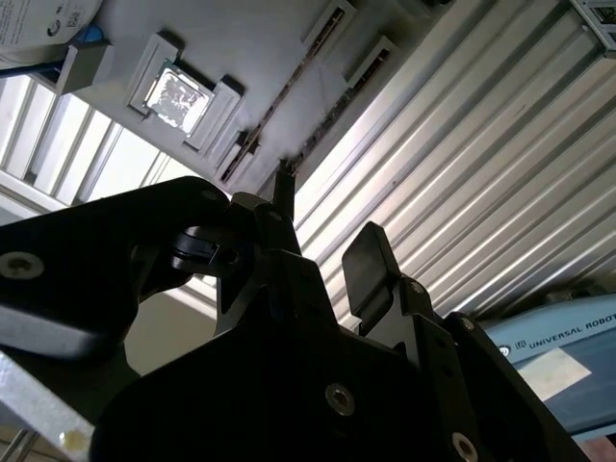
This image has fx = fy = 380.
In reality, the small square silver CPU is 0.036 metres wide.
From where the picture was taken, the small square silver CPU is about 0.255 metres away.
